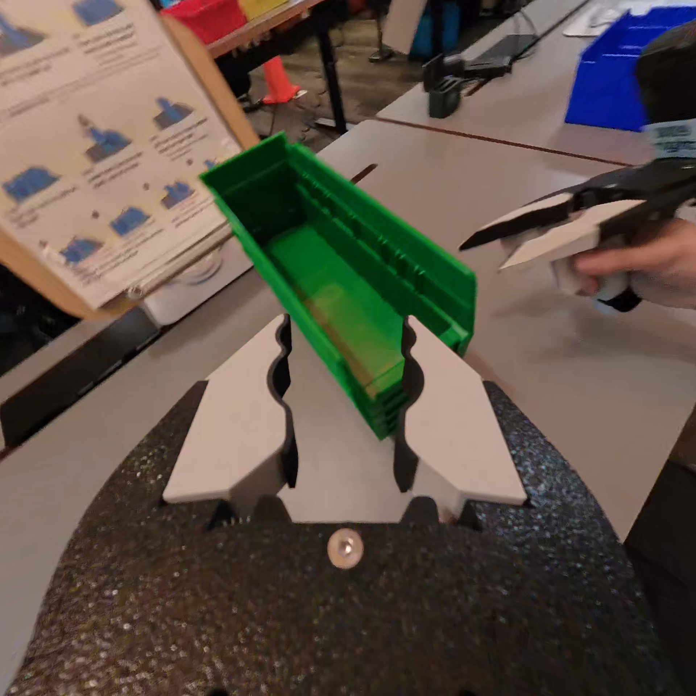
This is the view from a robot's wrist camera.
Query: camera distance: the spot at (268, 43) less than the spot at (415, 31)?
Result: yep
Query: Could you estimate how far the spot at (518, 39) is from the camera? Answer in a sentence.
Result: The estimated depth of the spot at (518, 39) from the camera is 81.6 cm.
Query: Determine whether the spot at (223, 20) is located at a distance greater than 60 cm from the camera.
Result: yep
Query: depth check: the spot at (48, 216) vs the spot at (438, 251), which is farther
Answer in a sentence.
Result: In this photo, of the spot at (48, 216) and the spot at (438, 251), the more distant one is the spot at (48, 216).
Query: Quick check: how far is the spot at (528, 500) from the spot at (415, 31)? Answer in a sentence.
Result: The distance of the spot at (528, 500) from the spot at (415, 31) is about 381.5 cm.
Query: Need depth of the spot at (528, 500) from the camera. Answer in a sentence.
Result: From the look of it, the spot at (528, 500) is 6.1 cm from the camera.
